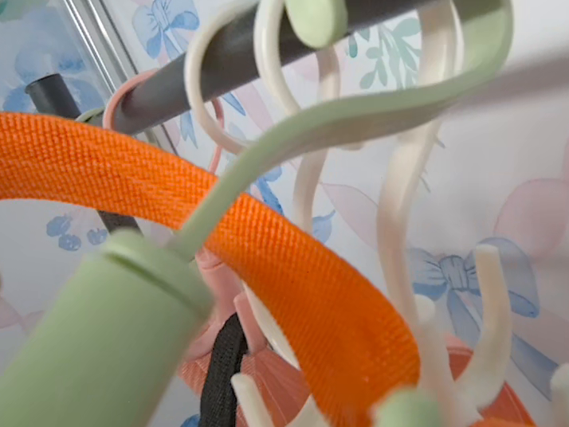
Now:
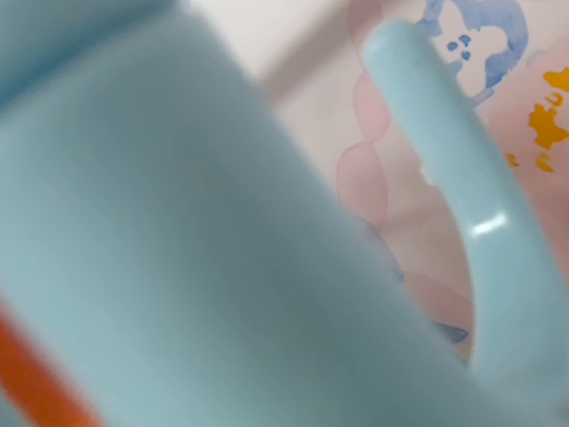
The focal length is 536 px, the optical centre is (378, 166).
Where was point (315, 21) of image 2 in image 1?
[565, 52]
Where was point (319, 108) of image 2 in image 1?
[524, 131]
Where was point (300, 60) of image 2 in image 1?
[525, 80]
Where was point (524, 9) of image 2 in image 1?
out of view
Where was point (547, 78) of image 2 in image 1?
out of view
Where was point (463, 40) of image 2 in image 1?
out of view
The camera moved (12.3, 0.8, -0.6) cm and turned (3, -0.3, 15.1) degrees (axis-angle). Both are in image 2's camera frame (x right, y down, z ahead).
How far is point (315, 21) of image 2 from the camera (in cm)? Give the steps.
In image 1: (565, 52)
Lens distortion: small, but non-square pixels can throw off triangulation
Depth by eye ≈ 30.3 cm
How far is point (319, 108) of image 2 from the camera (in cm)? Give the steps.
In image 1: (524, 131)
Lens distortion: small
With the camera's turn undone = (524, 131) rotated by (-3, 0.3, -15.1) degrees = (516, 122)
Shift in x = 516 - 319 = 197 px
Pixels from centre = 516 - 378 = 138 px
Depth = (focal length × move right - pixels from centre × move ahead) / shift = (536 × 12.3 - 138 × (-0.6)) / 197 = (6592.8 - (-82.8)) / 197 = 6675.6 / 197 = 33.9 cm
